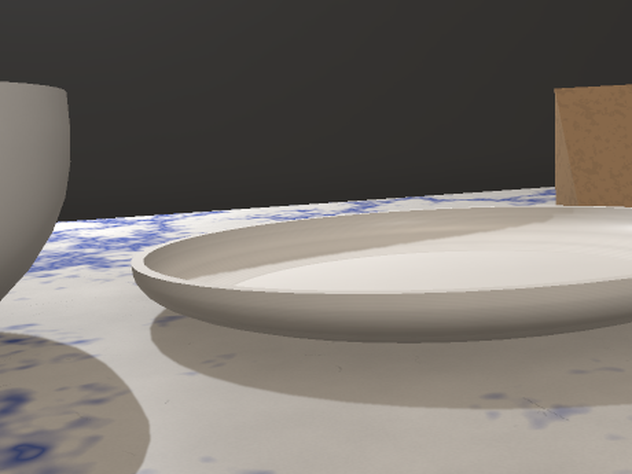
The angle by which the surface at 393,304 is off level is 84 deg.
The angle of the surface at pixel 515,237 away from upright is 64 deg.
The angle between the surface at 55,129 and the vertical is 5 deg.
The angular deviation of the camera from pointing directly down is 83 deg.
